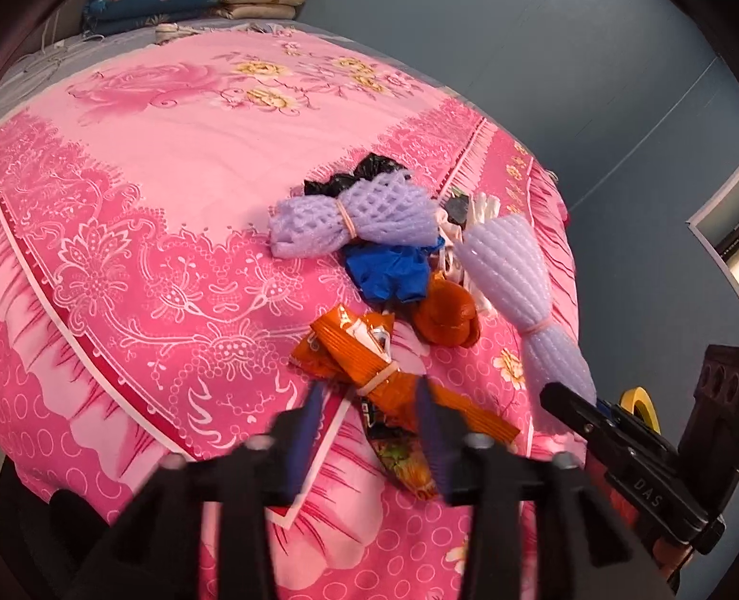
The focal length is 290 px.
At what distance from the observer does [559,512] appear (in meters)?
0.045

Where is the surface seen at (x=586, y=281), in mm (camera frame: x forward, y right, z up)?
(948, 874, 87)

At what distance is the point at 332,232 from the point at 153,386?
0.154 metres

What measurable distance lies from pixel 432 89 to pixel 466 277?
769 mm

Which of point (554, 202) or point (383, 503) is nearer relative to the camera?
point (383, 503)

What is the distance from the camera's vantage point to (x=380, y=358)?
0.157m

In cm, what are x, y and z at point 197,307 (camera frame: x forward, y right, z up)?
(16.4, -11.0, -0.4)

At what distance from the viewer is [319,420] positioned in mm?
102

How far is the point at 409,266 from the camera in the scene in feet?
0.716

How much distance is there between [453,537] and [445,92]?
152.1 cm

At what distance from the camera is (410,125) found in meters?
0.486

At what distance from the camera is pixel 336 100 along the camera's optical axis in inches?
17.33

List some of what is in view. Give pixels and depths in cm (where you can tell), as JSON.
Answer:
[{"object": "black bag", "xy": [369, 173]}, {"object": "blue plastic scrap", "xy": [387, 271], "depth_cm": 21.5}, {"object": "orange snack wrapper", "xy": [369, 366], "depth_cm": 15.4}]

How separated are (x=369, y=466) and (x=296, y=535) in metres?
0.061

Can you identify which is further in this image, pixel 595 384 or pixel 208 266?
pixel 595 384

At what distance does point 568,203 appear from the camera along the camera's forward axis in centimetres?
137.4

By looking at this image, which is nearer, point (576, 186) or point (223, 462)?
point (223, 462)

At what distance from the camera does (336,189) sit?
0.255 metres
